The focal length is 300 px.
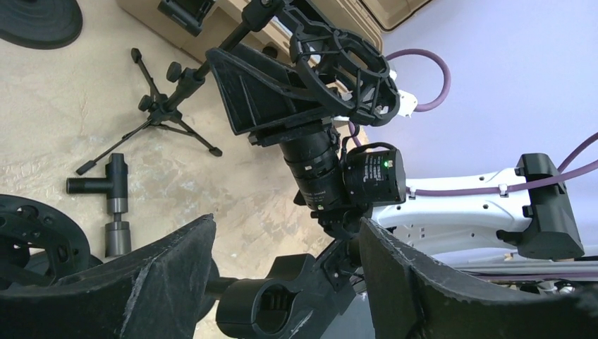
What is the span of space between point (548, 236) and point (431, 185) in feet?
0.405

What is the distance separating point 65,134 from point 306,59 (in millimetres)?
333

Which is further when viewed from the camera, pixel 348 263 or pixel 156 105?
pixel 348 263

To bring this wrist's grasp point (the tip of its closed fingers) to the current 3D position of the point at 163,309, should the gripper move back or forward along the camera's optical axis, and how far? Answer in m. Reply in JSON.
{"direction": "back", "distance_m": 0.058}

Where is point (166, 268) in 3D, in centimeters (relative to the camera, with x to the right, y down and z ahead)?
(-4.2, 2.9, 9.2)

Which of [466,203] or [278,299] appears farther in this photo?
[466,203]

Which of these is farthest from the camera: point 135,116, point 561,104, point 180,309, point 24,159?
point 561,104

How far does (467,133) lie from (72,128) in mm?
769

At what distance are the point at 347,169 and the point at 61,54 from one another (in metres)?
0.390

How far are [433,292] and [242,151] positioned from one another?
0.504 metres

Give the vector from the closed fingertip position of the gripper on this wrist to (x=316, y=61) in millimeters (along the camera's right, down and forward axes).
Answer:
(18, -108, 80)

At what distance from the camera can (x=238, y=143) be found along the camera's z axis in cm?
54.3

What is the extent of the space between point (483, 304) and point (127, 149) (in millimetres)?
457

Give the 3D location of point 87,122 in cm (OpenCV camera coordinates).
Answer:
(-27.8, -6.4, 38.6)

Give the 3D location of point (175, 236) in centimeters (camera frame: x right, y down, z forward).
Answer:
(-4.7, 2.3, 11.0)

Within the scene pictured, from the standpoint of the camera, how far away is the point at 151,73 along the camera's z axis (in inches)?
18.11

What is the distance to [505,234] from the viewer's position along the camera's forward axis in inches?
13.93

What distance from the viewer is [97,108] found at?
0.398 metres

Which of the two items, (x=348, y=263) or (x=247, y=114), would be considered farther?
(x=348, y=263)

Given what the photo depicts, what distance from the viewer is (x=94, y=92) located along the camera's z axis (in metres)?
0.400

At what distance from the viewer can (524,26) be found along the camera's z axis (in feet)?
1.939

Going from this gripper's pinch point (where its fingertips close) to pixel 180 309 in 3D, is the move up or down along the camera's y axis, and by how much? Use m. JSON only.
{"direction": "down", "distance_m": 0.023}

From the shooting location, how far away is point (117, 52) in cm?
43.3

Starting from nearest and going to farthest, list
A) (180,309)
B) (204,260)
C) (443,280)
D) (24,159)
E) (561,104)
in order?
1. (443,280)
2. (180,309)
3. (204,260)
4. (24,159)
5. (561,104)

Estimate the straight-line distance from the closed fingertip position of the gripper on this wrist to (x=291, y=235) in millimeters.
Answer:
441

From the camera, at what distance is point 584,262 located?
2.090ft

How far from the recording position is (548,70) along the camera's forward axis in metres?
0.594
